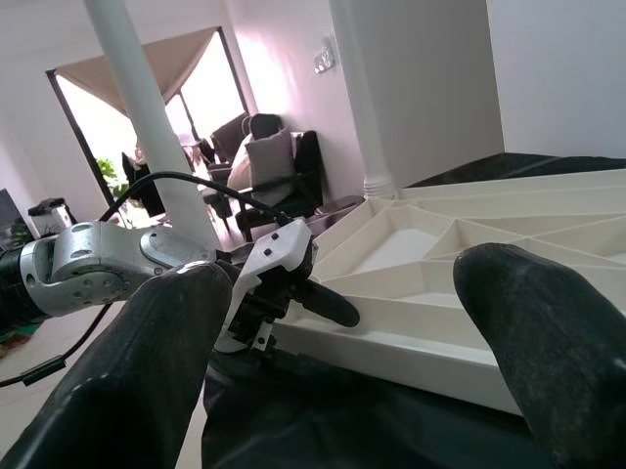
less depth (pixel (x=142, y=333) vs pixel (x=303, y=398)) - pixel (x=142, y=333)
distance from camera to pixel (x=266, y=405) - 0.319 m
depth at pixel (x=461, y=299) - 0.104 m
pixel (x=278, y=324) distance from lens - 0.339 m
depth reading for pixel (x=58, y=268) - 0.277 m
